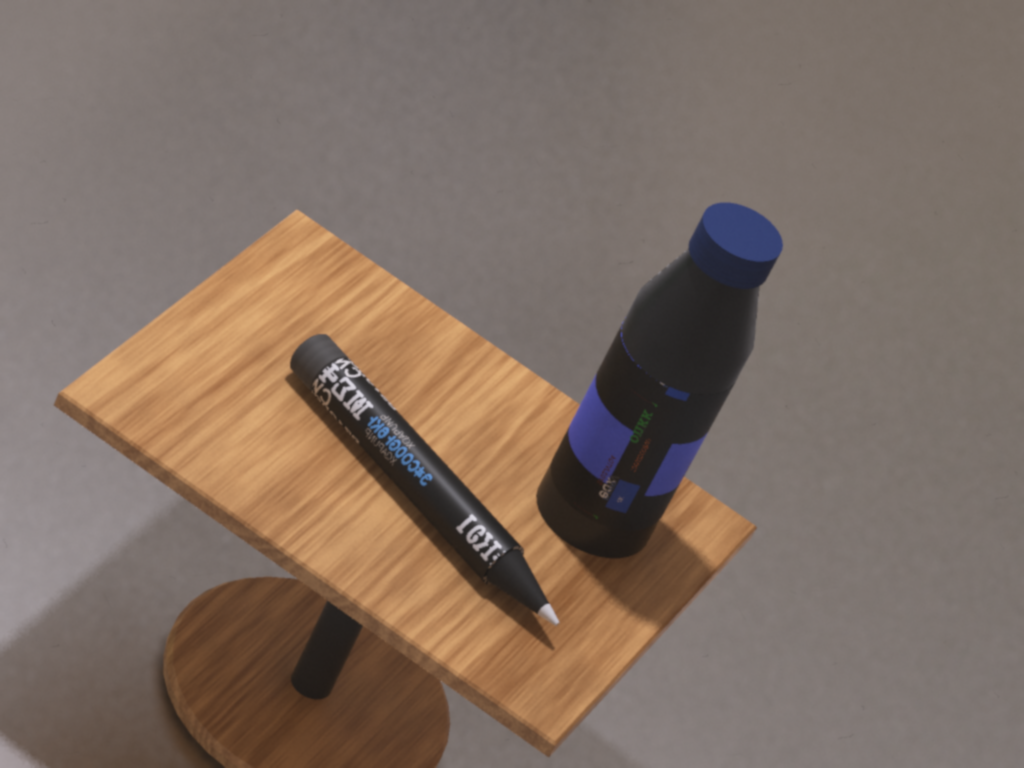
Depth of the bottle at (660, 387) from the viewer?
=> 137 cm.
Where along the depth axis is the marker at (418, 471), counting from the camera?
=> 140 cm.
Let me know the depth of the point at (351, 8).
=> 186 cm.
